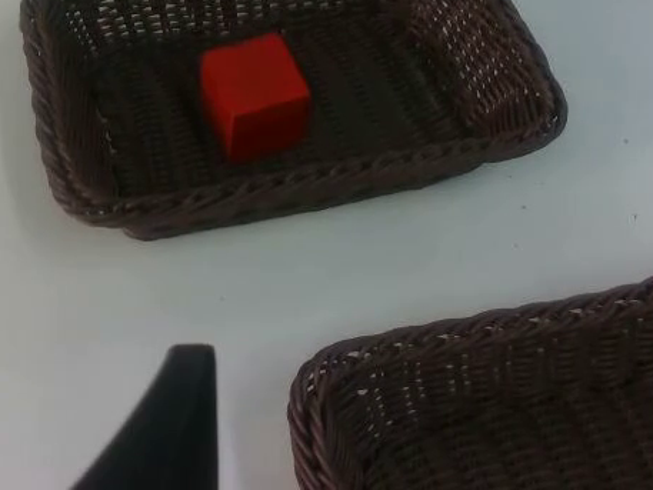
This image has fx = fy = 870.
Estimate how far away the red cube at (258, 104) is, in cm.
52.0
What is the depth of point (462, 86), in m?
0.564
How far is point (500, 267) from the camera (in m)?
0.514
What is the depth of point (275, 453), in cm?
44.5
